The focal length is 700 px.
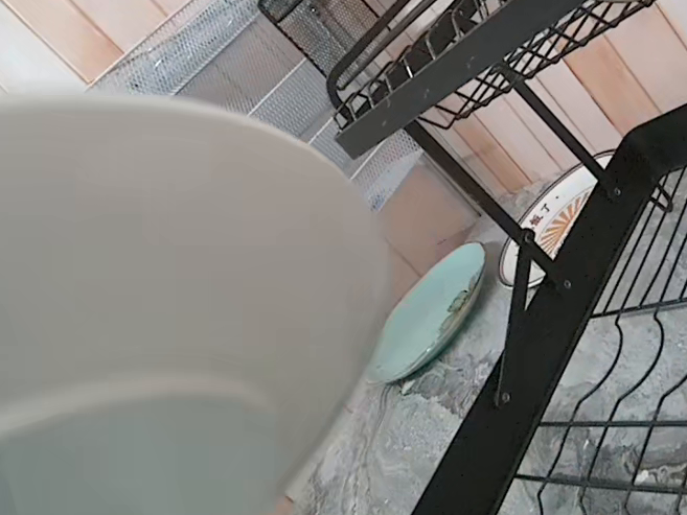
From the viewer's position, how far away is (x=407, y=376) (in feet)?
2.59

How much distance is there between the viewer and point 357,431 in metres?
0.79

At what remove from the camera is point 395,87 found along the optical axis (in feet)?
1.22

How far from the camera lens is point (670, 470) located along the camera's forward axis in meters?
0.38

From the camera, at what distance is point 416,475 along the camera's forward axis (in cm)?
62.8

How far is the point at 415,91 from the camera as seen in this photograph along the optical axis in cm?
35.0

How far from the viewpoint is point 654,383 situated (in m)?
0.44

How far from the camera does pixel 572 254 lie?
1.711ft

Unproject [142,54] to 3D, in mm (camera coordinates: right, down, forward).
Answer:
(-199, -200, 755)

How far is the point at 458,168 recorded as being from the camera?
1.544 feet

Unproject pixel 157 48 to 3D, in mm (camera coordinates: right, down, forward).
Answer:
(-187, -209, 765)
